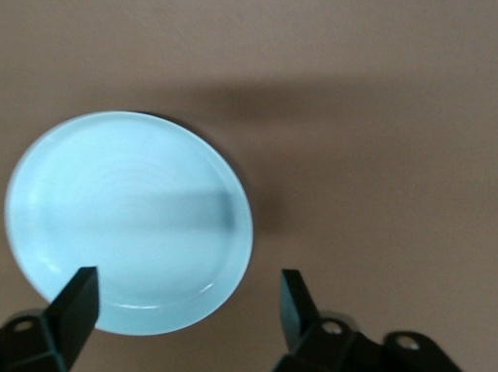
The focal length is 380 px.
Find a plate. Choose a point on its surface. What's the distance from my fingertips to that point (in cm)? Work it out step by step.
Where the fingertips would meet: pixel (192, 284), depth ≈ 16.4 cm
Plate: pixel (122, 193), depth ≈ 29.1 cm
Forward = object depth - fingertip depth = 29.1 - 16.4 = 12.7 cm
Right of the fingertips ≈ -6.2 cm
Down from the fingertips ≈ -2.4 cm
Distance = √(forward² + right² + down²) = √(12.7² + (-6.2)² + (-2.4)²) = 14.3 cm
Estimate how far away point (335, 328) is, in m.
0.11
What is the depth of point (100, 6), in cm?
25.7
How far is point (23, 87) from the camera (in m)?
0.28
